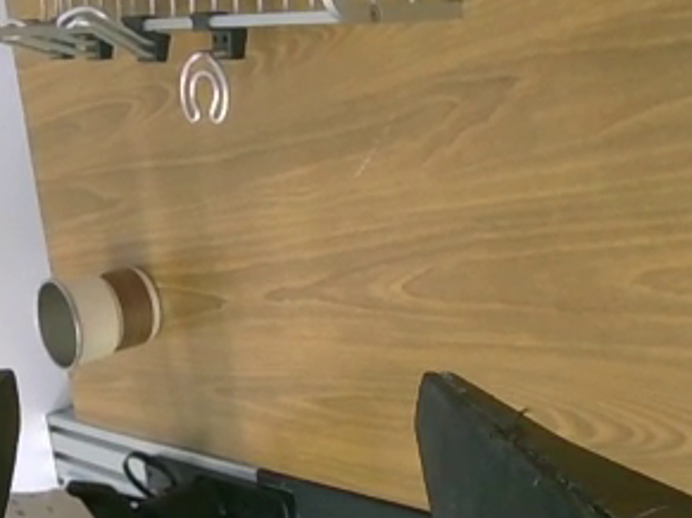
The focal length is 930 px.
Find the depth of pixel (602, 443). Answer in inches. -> Approx. 19.6 in.
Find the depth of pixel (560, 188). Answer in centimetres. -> Approx. 48.6 cm.
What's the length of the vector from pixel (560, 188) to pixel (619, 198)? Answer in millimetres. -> Approx. 33 mm.
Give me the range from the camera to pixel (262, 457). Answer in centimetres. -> Approx. 71.6 cm.
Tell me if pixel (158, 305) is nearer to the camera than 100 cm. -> Yes.
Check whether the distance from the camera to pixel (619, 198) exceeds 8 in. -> Yes.
